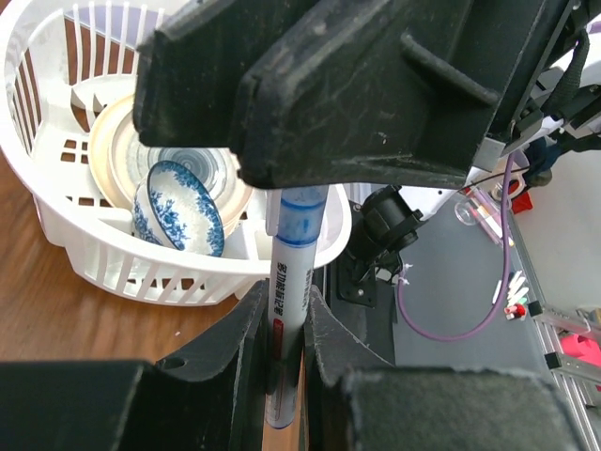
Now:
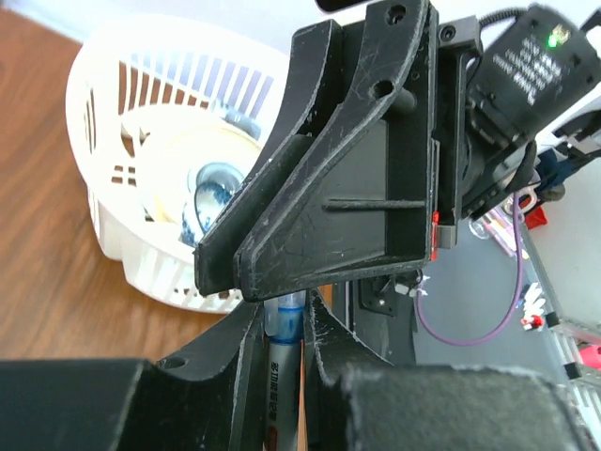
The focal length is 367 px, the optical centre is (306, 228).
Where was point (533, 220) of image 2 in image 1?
[520, 205]
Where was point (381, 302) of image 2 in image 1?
[360, 292]
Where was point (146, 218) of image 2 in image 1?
[102, 201]
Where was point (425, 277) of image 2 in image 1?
[407, 265]
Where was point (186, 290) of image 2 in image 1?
[142, 280]
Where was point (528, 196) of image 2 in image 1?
[516, 181]
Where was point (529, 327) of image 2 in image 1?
[511, 316]
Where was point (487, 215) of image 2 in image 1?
[474, 201]
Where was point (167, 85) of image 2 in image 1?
[127, 51]
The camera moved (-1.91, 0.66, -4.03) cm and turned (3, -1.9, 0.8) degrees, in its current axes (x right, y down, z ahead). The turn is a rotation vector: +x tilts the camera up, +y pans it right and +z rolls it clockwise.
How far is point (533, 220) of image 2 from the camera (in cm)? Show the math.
Same point in image 1: (520, 205)
Lens distortion: small
With the camera's turn undone = (520, 205) rotated by (-3, 1.9, -0.8) degrees = (536, 221)
Disparity in x = 536 − 533 = 3 px, too small to triangulate
Estimated depth ≈ 266.9 cm
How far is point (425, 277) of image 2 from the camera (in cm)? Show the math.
Same point in image 1: (407, 265)
Lens distortion: small
With the camera's turn undone = (407, 265) rotated by (-3, 1.9, -0.8) degrees = (422, 283)
Disparity in y = 283 − 277 = 6 px, too small to triangulate
Estimated depth ≈ 69.6 cm
